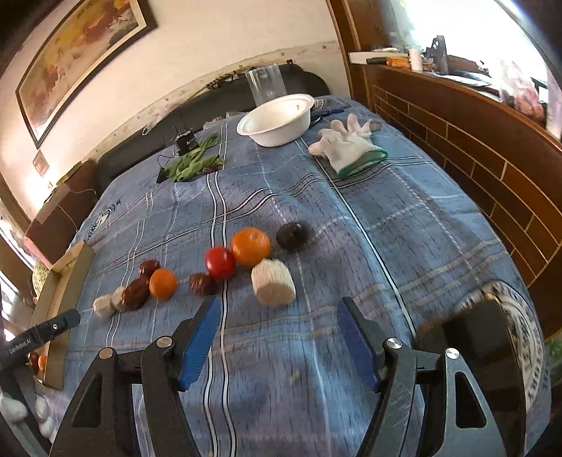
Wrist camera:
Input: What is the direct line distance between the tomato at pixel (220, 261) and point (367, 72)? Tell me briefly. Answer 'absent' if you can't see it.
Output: Around 109.9 cm.
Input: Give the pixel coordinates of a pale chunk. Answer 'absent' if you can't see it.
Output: (273, 286)
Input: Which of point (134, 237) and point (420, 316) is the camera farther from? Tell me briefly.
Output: Looks like point (134, 237).
